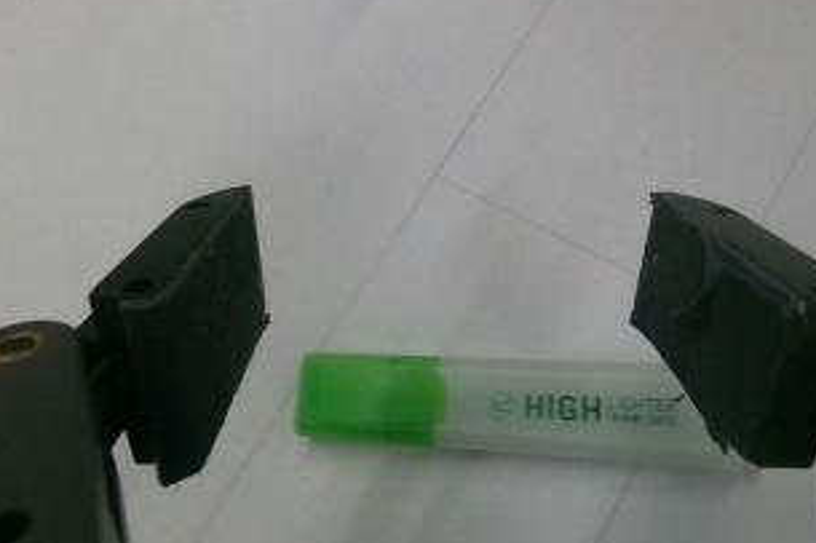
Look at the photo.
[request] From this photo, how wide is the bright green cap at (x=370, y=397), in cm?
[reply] 2.2 cm
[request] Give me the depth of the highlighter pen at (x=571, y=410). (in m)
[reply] 0.145 m
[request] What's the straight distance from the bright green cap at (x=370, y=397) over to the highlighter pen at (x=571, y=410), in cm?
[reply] 5.2 cm
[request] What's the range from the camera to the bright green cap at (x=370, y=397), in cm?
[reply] 15.6 cm
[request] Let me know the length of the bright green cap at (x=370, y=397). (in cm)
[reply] 4.0 cm
